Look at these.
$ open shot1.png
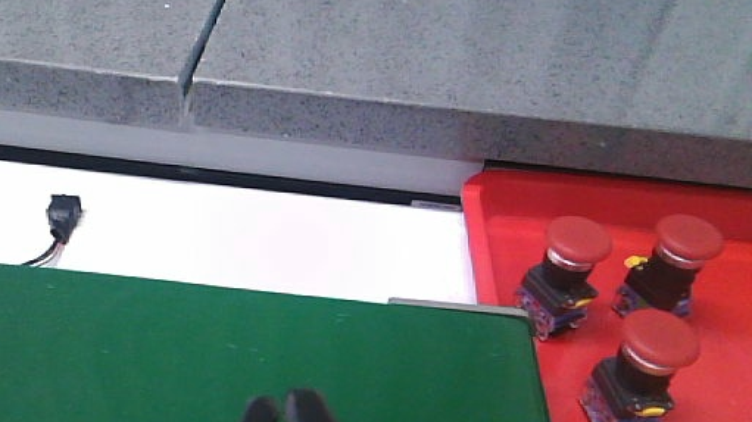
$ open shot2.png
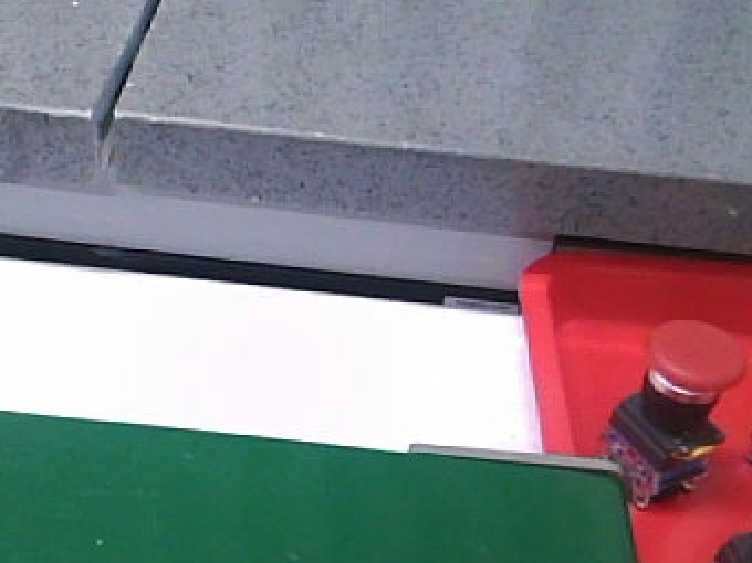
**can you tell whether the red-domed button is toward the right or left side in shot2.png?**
Right.

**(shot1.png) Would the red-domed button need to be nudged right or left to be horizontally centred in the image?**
Left.

